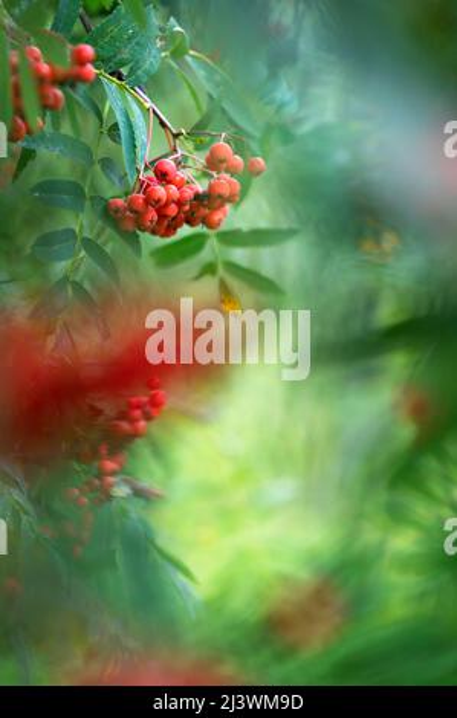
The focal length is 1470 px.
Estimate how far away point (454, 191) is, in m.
0.822
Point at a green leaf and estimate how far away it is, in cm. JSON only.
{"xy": [123, 129], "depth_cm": 68.9}
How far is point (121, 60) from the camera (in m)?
0.717
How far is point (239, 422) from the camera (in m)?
0.955
